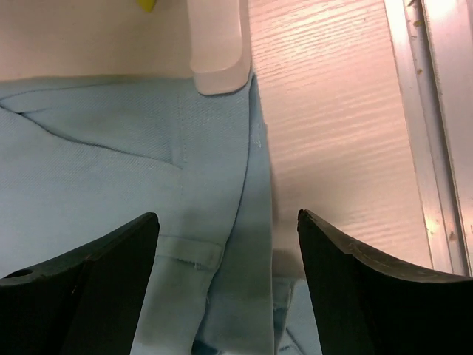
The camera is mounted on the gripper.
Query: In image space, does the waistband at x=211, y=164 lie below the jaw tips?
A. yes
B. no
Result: B.
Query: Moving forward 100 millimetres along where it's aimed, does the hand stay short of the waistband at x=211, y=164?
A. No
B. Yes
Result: A.
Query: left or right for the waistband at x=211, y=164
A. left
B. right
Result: A.
